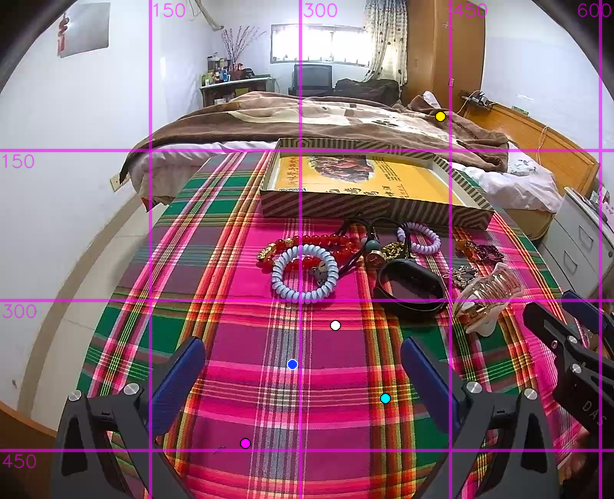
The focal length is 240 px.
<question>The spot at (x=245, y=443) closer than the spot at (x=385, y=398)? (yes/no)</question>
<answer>Yes.</answer>
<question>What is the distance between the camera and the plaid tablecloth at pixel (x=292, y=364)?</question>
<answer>152 millimetres.</answer>
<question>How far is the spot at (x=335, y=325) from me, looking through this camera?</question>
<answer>175 millimetres.</answer>
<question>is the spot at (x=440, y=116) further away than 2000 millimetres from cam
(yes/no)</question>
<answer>No.</answer>
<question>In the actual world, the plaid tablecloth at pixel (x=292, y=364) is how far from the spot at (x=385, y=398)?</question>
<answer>68 millimetres.</answer>
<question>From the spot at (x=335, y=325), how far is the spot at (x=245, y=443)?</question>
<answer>108 millimetres.</answer>
